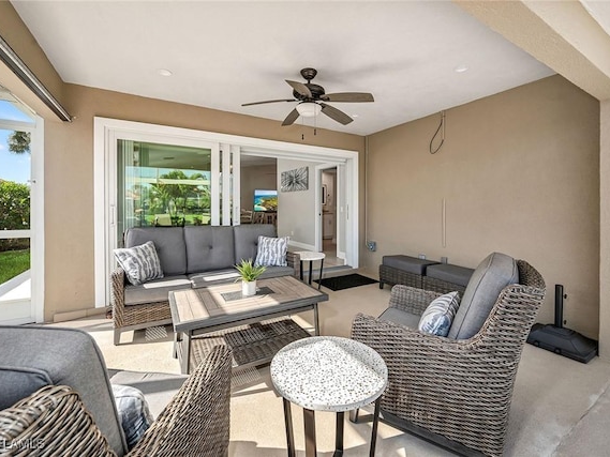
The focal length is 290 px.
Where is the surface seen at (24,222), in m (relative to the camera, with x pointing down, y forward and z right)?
(-0.07, 3.04, -2.88)

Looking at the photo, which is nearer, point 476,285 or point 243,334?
point 476,285

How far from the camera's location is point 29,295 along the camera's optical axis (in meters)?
3.10

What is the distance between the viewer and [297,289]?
8.43 feet

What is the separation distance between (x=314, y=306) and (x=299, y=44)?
2.20m

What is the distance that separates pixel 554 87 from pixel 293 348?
361 cm

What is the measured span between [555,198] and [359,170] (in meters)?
3.06

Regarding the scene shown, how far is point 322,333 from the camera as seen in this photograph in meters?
2.74

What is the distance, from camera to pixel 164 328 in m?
2.97

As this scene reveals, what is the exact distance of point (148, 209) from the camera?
3.80 m

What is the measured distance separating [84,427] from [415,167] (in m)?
4.64

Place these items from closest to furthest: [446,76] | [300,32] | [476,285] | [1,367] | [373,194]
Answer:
1. [1,367]
2. [476,285]
3. [300,32]
4. [446,76]
5. [373,194]

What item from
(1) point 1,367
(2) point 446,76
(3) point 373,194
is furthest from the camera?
(3) point 373,194

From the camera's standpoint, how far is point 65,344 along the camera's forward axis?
576mm

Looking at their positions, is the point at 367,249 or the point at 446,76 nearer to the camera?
the point at 446,76

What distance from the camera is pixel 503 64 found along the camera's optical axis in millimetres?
2671

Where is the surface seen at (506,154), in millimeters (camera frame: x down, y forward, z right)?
(-867, 3285, 2365)

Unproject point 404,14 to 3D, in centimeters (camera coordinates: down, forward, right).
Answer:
(-151, 200, 70)

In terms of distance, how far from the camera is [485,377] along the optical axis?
127 cm

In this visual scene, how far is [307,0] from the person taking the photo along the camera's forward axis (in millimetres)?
1888

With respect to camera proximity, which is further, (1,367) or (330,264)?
(330,264)

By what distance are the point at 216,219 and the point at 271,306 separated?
7.67ft

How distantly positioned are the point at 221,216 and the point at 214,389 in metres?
3.35
